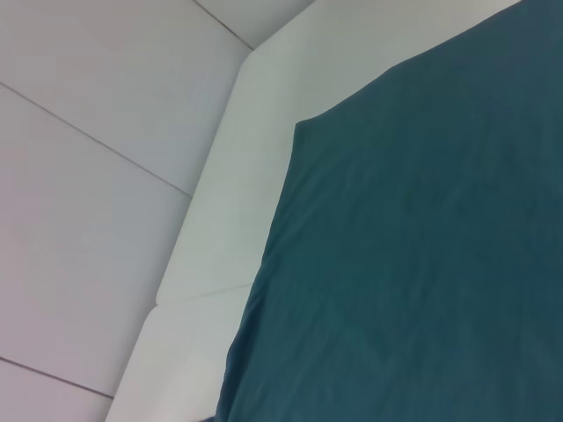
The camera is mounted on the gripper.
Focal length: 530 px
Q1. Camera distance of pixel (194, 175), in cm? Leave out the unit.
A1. 105.2

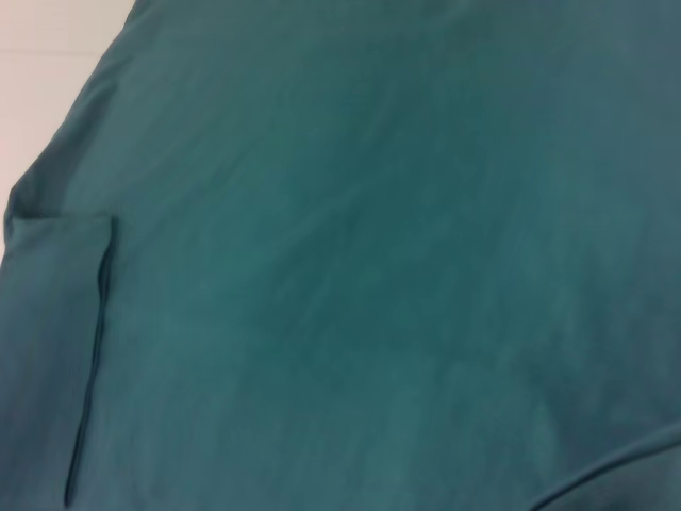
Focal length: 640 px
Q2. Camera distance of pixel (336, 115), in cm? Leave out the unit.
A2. 40.5

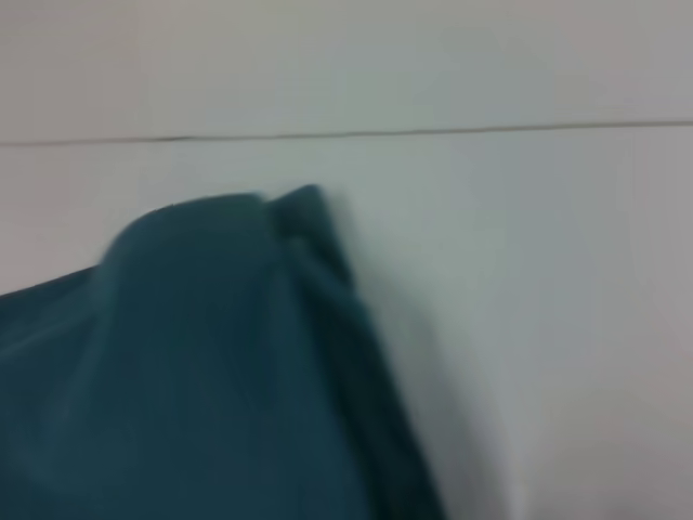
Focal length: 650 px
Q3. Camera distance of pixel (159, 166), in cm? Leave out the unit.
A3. 30.9

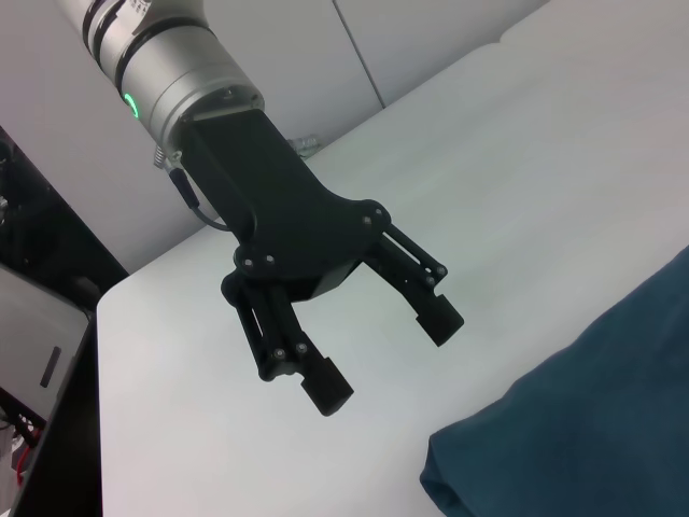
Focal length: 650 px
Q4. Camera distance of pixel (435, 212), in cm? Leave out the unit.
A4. 59.9

